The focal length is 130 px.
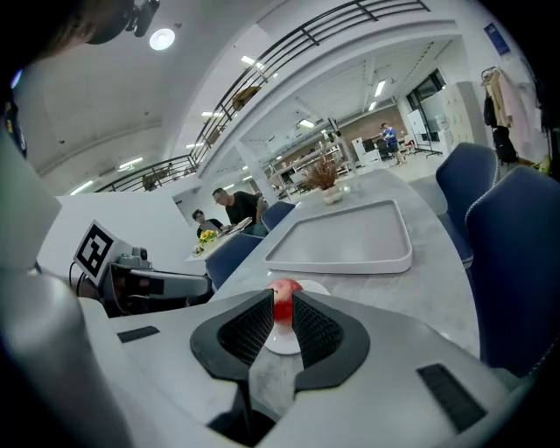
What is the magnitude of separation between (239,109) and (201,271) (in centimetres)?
400.3

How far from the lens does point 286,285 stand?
8.13 inches

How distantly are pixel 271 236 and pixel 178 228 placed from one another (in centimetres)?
260.0

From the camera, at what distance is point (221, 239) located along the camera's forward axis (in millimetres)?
1261

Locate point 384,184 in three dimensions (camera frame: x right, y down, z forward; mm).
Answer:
(490, -200, 520)

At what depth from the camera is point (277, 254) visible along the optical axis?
0.447 m

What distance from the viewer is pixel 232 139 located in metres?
2.865

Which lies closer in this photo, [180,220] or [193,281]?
[193,281]

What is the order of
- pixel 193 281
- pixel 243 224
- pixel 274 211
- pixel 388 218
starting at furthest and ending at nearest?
pixel 243 224, pixel 274 211, pixel 388 218, pixel 193 281

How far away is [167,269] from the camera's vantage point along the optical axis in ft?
5.988

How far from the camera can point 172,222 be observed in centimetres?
223.9

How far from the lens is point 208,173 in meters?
3.951

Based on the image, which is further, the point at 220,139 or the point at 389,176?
the point at 220,139

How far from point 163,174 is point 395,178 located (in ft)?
18.850

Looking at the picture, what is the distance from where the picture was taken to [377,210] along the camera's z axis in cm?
35.4

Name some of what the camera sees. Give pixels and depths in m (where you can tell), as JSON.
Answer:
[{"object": "plate", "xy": [312, 288]}, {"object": "apple", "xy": [284, 298], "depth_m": 0.186}]

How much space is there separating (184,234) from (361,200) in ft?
9.795

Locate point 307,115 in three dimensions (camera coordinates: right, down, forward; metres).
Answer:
(0.811, -3.421, 3.325)
